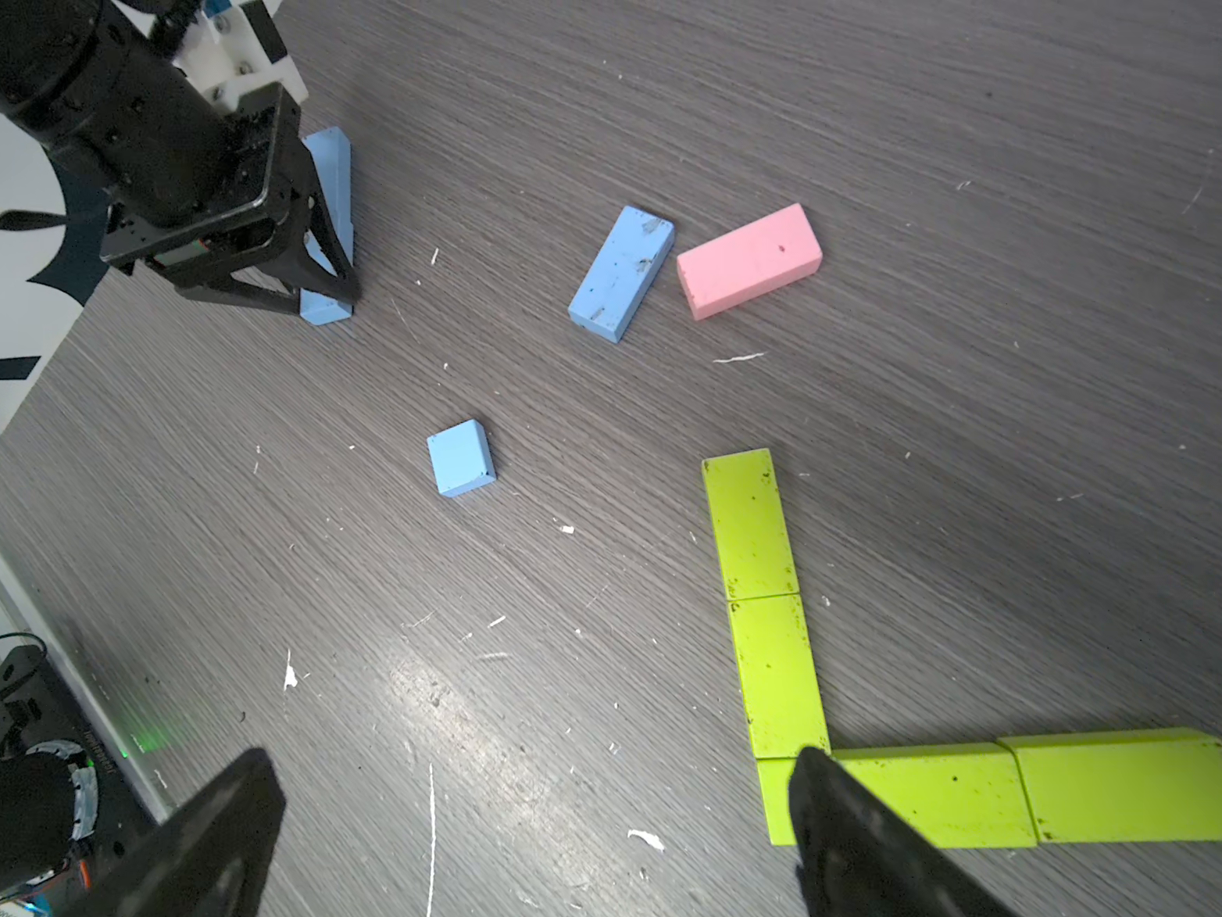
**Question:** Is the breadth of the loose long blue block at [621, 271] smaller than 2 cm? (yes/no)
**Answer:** No.

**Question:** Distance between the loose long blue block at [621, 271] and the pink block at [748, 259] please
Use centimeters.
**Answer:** 6 cm.

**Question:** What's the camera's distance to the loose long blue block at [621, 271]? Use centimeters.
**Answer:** 27 cm.

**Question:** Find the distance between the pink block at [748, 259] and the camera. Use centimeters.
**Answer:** 25 cm.

